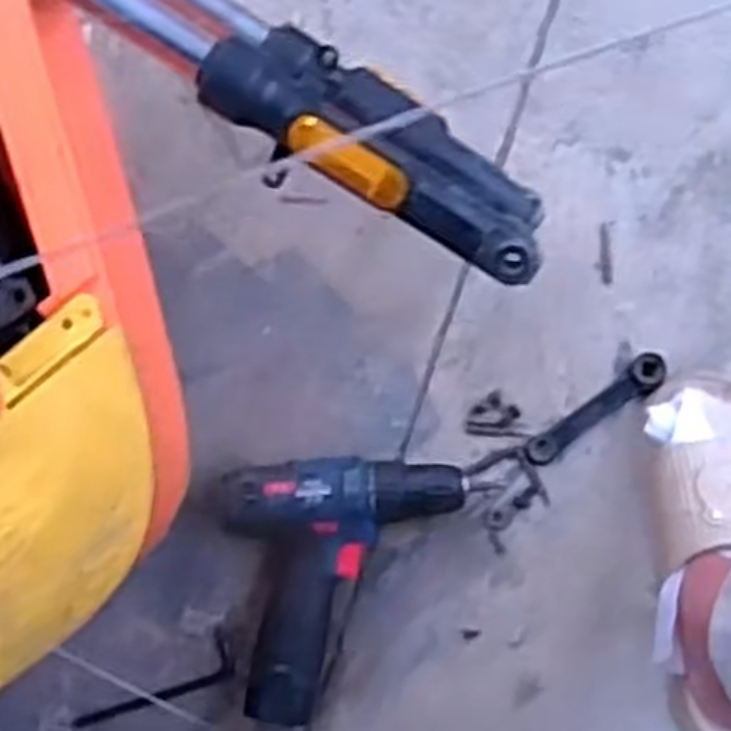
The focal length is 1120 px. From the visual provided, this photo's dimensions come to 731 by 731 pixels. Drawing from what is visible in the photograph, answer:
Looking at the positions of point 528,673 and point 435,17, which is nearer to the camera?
point 528,673

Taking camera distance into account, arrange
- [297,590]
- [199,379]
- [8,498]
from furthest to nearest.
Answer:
[199,379], [297,590], [8,498]

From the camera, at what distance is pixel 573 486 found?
87.5 centimetres

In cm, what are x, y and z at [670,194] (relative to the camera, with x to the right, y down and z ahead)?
(25.1, -14.1, 92.6)

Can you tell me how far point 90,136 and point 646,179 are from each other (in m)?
0.43

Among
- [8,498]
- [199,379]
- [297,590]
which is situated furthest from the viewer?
[199,379]

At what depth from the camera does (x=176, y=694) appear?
868mm

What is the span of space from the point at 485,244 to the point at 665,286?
0.957 feet

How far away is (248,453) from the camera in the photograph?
2.995ft

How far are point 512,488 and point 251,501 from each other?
203 millimetres

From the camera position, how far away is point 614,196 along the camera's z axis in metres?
0.93

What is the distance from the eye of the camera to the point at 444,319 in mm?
914

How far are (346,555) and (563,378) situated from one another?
0.23 metres

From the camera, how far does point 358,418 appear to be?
2.974 ft

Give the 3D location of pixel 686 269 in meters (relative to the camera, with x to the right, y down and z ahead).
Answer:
(0.263, -0.079, 0.912)

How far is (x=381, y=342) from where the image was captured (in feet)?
3.01

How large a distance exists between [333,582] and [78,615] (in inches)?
10.13

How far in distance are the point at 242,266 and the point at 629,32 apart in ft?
1.24

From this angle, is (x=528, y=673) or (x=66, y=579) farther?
(x=528, y=673)

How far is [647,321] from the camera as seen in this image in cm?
90.5

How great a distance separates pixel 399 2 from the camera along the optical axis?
983 millimetres

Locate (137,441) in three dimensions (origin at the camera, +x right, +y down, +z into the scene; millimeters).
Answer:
(-124, 43, 631)

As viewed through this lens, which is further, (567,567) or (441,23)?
(441,23)
